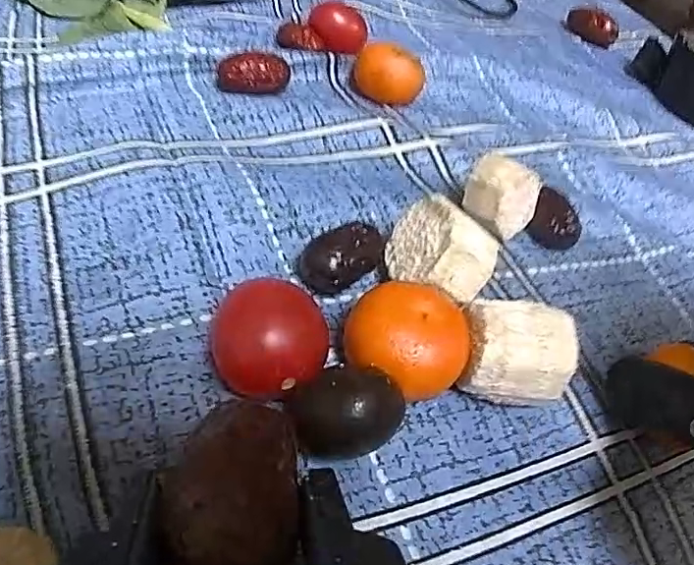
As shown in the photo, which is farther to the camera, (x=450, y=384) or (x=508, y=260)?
(x=508, y=260)

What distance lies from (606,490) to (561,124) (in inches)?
8.36

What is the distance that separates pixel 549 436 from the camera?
0.167 metres

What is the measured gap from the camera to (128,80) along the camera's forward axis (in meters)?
0.246

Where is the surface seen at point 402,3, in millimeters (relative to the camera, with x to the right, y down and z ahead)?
(44, -188, 379)

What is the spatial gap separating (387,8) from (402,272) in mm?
256

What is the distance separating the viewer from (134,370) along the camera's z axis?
149 millimetres

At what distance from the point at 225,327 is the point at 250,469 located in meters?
0.045

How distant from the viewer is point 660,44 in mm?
387

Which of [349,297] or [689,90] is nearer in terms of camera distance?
[349,297]

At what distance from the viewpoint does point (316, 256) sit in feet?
0.582

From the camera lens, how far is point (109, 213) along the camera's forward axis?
188 millimetres

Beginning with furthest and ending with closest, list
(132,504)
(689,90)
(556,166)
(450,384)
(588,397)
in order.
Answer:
(689,90) → (556,166) → (588,397) → (450,384) → (132,504)

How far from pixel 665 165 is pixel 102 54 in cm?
30.3

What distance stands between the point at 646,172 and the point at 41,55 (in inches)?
12.29

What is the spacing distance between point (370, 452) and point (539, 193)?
0.431 feet

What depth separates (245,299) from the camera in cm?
14.7

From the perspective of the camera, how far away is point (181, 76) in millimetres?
257

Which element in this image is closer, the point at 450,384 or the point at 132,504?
the point at 132,504

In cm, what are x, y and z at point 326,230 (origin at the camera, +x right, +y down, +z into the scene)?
(-0.7, -1.7, 20.2)

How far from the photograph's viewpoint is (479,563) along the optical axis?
0.135m

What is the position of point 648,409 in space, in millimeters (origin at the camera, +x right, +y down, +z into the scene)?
(89, 34, 158)

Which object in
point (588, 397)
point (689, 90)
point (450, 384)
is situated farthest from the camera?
point (689, 90)
